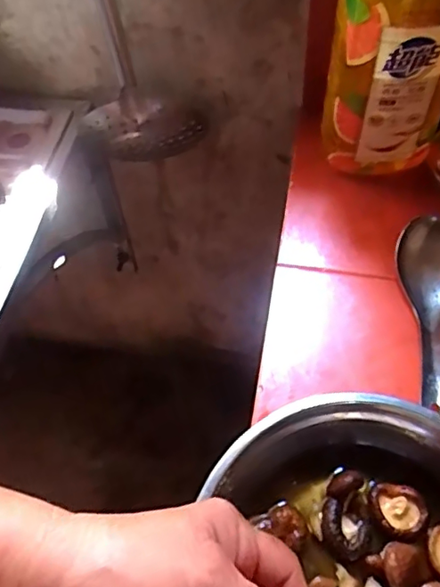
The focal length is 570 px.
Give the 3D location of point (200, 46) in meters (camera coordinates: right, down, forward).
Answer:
(-0.020, -0.268, 0.601)

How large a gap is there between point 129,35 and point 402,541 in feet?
1.767

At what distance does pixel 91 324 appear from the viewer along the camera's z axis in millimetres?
1264

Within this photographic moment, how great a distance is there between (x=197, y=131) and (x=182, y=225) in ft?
0.780

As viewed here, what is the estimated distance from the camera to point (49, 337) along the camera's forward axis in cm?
134.3

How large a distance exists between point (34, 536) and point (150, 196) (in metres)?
0.612

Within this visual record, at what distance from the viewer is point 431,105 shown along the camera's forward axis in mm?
490

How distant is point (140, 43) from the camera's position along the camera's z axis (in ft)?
1.990

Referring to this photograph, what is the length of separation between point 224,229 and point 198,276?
152 millimetres

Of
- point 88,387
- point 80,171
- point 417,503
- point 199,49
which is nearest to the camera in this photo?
point 417,503

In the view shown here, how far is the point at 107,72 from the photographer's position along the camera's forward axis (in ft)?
2.147

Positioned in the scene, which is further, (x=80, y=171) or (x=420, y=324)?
(x=80, y=171)

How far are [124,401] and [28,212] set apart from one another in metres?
0.793

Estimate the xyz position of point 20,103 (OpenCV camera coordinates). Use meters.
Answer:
(-0.237, -0.228, 0.682)

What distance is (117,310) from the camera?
1.175 metres

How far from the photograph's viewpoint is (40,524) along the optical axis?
275 millimetres

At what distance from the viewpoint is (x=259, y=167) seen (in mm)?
722

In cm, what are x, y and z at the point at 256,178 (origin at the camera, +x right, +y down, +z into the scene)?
(5.0, -15.3, 74.1)

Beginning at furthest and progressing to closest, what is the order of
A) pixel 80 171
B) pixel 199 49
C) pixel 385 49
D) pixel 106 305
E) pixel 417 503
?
pixel 106 305
pixel 80 171
pixel 199 49
pixel 385 49
pixel 417 503

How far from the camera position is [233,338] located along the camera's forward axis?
116.2cm

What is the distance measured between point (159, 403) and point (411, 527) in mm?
997

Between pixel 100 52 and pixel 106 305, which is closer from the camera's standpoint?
pixel 100 52

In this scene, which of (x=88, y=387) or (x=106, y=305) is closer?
(x=106, y=305)
